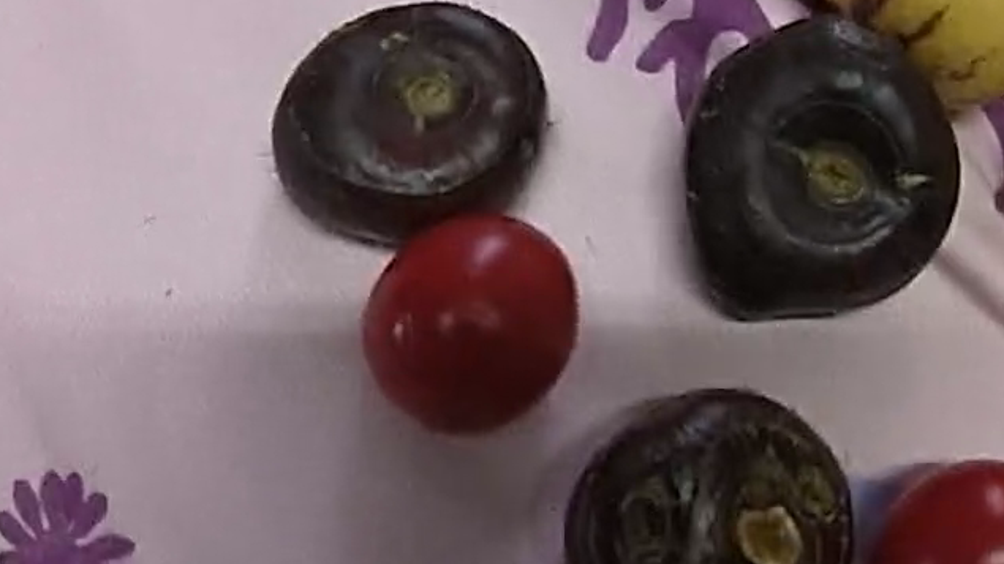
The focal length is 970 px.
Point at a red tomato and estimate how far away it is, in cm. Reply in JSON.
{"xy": [473, 305], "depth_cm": 13.1}
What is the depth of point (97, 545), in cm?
13.5
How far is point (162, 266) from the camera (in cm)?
14.7
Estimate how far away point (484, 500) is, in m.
0.15
